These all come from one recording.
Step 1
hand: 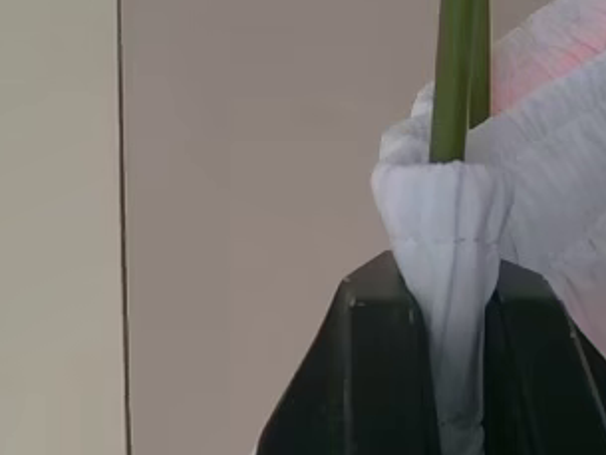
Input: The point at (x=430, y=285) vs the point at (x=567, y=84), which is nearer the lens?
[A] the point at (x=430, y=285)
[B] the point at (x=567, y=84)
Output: [A] the point at (x=430, y=285)
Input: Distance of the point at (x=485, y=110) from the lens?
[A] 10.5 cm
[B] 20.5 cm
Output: [A] 10.5 cm
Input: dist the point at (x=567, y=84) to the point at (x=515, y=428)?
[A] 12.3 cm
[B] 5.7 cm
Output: [B] 5.7 cm
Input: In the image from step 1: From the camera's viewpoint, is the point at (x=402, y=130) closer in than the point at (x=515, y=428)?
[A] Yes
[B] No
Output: [B] No
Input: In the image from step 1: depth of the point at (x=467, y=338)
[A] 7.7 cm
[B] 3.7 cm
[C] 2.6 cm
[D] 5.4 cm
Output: [A] 7.7 cm
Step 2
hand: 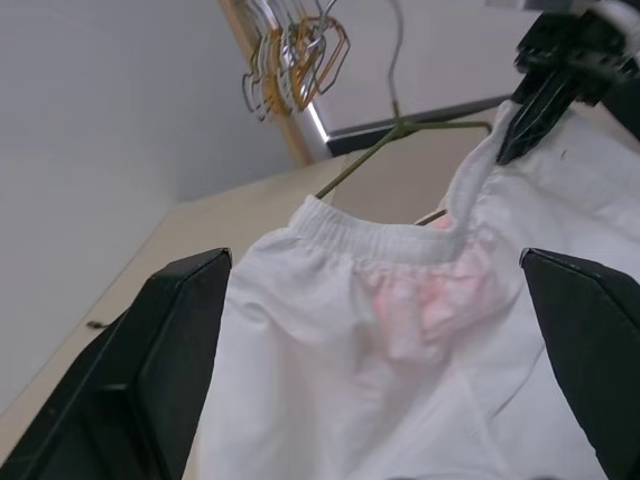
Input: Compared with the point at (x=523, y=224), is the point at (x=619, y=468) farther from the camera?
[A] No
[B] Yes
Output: [A] No
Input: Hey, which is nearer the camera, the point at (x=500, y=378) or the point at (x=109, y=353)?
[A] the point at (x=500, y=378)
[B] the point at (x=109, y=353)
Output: [B] the point at (x=109, y=353)
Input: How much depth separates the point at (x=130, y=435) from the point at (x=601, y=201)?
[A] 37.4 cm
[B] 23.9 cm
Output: [B] 23.9 cm
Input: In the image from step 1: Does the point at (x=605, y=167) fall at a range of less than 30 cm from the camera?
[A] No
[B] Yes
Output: [B] Yes
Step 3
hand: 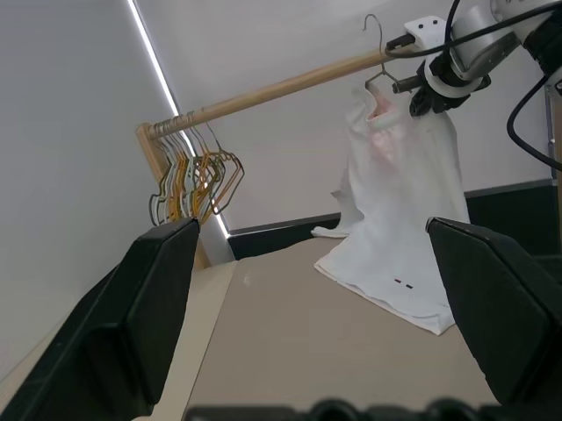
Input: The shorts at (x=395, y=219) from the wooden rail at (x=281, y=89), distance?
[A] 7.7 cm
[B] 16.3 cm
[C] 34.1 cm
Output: [C] 34.1 cm
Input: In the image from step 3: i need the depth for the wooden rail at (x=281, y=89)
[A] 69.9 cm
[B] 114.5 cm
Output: [A] 69.9 cm
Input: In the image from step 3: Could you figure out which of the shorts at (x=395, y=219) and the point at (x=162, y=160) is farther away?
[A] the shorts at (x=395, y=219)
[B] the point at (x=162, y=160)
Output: [B] the point at (x=162, y=160)
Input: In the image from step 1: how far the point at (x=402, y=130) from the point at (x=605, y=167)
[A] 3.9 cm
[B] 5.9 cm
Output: [A] 3.9 cm
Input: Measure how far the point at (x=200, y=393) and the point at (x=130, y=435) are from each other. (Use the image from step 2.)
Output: 1.8 cm
